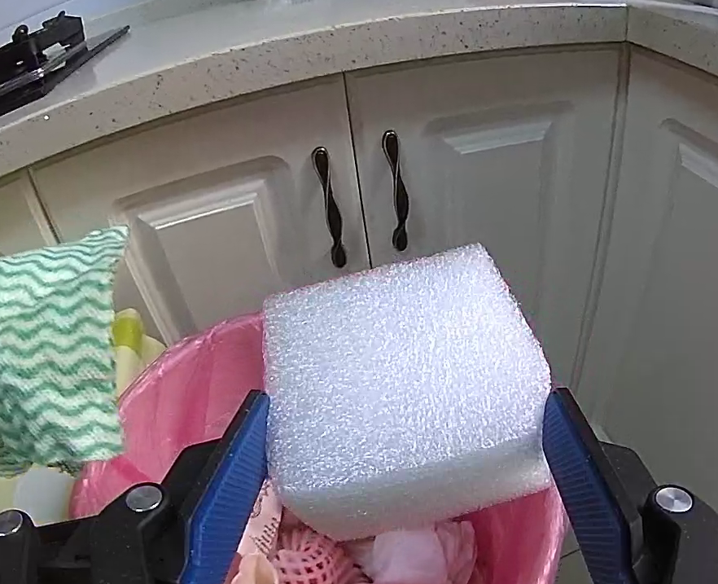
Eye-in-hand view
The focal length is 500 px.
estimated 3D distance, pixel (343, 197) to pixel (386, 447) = 380mm
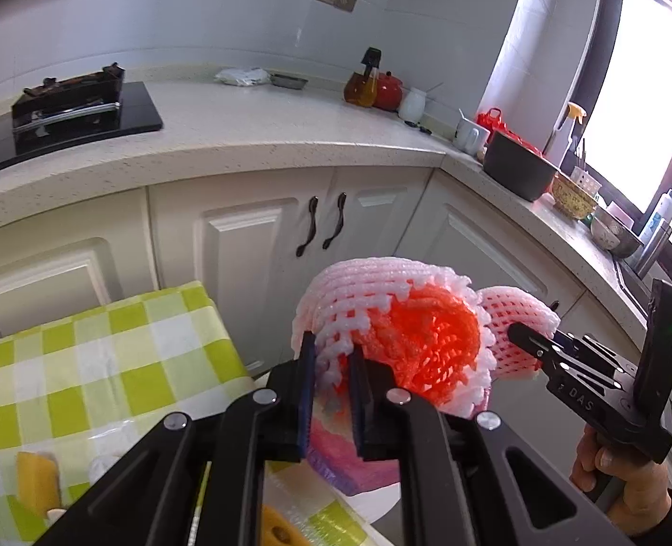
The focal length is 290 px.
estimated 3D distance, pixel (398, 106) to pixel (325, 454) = 933mm
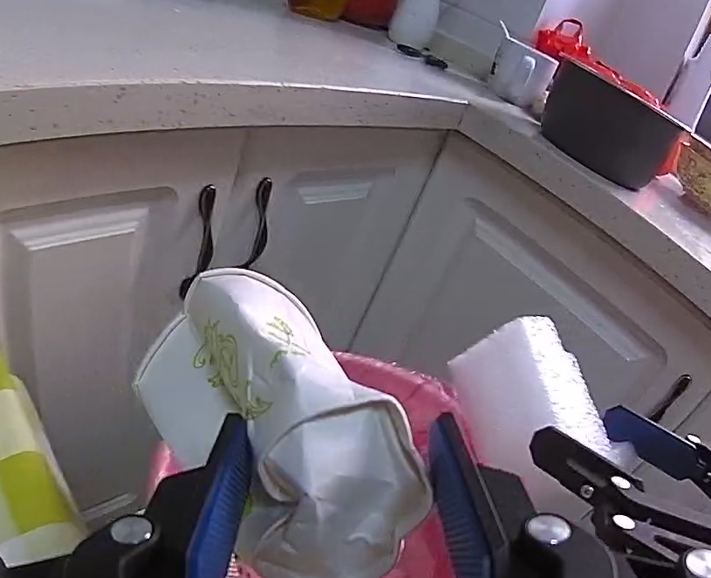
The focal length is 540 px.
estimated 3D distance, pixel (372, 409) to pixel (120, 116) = 302mm
